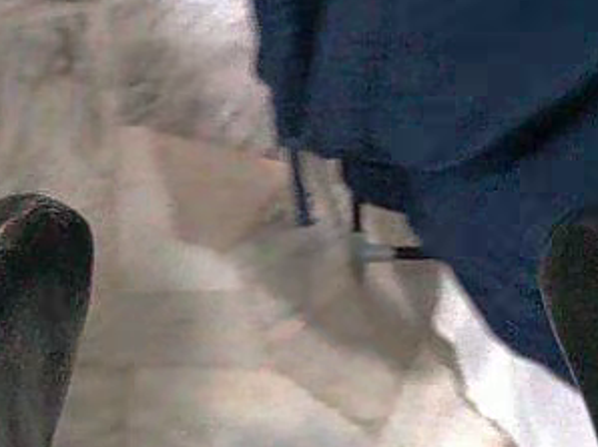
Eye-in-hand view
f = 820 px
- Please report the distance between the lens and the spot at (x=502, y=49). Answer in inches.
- 12.7 in
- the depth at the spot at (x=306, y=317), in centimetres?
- 104.1 cm
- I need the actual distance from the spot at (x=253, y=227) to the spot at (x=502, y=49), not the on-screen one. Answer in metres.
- 0.858 m
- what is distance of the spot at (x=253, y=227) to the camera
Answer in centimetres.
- 116.4 cm
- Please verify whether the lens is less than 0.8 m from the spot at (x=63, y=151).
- No
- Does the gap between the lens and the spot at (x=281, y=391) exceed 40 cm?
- Yes
